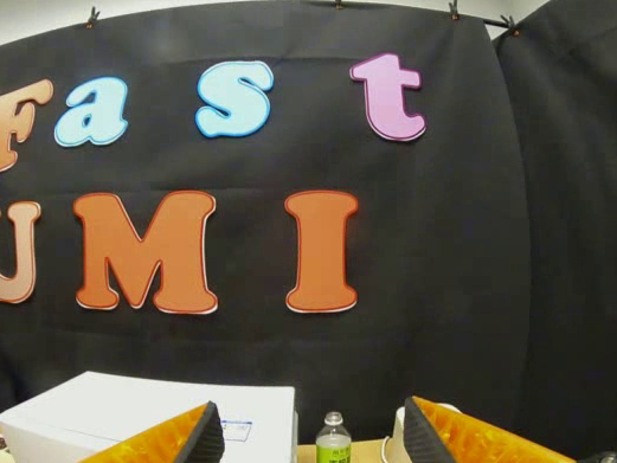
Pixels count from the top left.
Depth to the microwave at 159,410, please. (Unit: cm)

49.2 cm

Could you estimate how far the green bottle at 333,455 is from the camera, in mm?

527 mm

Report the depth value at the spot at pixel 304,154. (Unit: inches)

33.5 in

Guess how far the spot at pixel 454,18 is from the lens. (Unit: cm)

98.5 cm

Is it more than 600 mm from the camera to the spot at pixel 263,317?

yes

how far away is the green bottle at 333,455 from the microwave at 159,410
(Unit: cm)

29.6 cm

